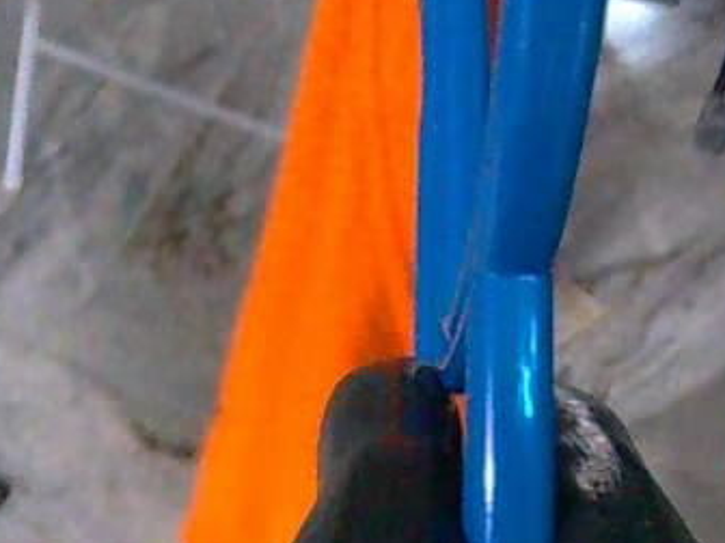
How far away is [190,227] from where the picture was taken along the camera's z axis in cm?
110.1

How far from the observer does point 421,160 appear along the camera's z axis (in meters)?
0.14

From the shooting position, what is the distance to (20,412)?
903 millimetres

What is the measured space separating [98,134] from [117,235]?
0.703 feet

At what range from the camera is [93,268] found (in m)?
1.05

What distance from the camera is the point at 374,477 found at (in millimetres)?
67

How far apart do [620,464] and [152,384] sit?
35.31 inches

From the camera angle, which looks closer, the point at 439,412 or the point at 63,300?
the point at 439,412

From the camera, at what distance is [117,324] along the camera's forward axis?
38.86 inches

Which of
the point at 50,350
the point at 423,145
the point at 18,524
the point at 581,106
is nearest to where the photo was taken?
the point at 581,106

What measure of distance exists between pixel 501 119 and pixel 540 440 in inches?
0.91

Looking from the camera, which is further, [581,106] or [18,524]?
[18,524]

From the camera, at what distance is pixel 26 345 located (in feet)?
3.17

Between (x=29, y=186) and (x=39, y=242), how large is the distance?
0.11m

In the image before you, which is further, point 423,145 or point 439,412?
point 423,145

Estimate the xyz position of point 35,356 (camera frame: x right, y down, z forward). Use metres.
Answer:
(-0.351, 0.094, 0.956)

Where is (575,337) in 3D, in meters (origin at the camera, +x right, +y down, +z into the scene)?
(0.241, 0.075, 0.976)

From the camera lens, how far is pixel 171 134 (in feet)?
4.07

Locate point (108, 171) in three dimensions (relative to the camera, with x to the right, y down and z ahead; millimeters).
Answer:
(-330, -128, 1181)

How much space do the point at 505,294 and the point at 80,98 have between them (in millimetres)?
1325

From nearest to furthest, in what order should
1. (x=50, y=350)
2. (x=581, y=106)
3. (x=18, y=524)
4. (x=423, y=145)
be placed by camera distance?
(x=581, y=106) < (x=423, y=145) < (x=18, y=524) < (x=50, y=350)

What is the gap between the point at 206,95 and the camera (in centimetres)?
130.5
